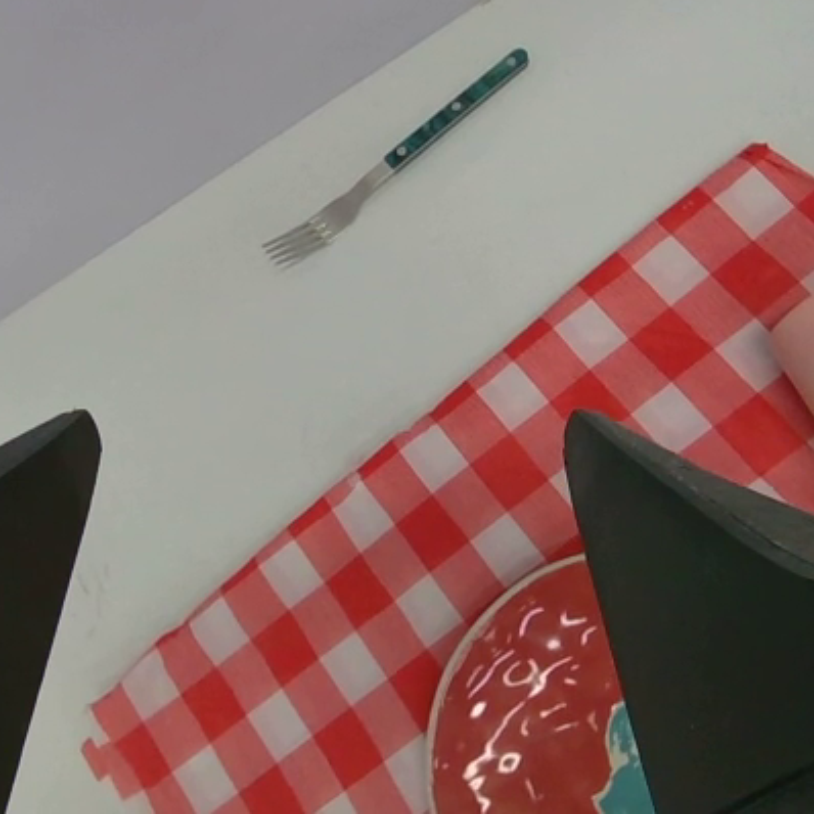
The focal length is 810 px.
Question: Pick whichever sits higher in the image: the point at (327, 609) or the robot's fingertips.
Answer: The robot's fingertips are higher in the image.

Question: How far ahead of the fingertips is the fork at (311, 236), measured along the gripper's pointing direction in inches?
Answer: Something like 12.6 inches.

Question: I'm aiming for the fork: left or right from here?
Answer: left

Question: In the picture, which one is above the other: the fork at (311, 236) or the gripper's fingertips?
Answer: In the picture, the fork at (311, 236) is above the gripper's fingertips.

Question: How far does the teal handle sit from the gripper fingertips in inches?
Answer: 17.0 inches.

